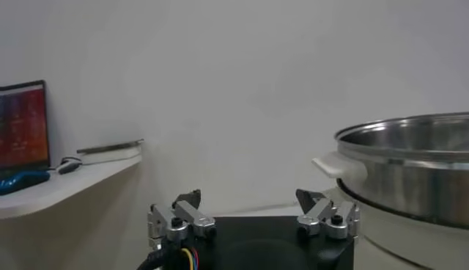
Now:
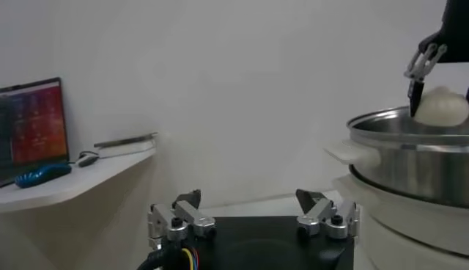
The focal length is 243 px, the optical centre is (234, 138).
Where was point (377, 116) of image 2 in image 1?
[365, 128]
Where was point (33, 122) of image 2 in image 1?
[13, 126]
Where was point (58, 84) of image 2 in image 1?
[42, 86]
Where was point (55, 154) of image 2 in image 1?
[35, 159]
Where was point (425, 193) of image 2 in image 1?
[412, 210]
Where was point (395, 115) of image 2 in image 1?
[384, 127]
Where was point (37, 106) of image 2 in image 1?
[18, 109]
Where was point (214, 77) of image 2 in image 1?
[203, 84]
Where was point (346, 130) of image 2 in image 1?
[334, 142]
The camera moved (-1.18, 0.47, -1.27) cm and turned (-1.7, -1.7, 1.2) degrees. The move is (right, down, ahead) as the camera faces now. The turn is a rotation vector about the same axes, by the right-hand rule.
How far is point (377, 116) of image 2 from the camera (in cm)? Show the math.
Same point in image 1: (365, 128)
Lens distortion: small
With the camera's turn undone = (365, 128) rotated by (1.7, 1.7, -1.2) degrees = (374, 118)
Shift in x = 374 - 377 = -3 px, too small to triangulate
Estimated depth ≈ 43.1 cm
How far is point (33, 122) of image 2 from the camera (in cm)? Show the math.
Same point in image 1: (13, 126)
Lens distortion: small
With the camera's turn undone = (13, 126) rotated by (1.7, 1.7, -1.2) degrees = (25, 124)
Shift in x = 25 - 33 = -8 px, too small to triangulate
Estimated depth ≈ 72.3 cm
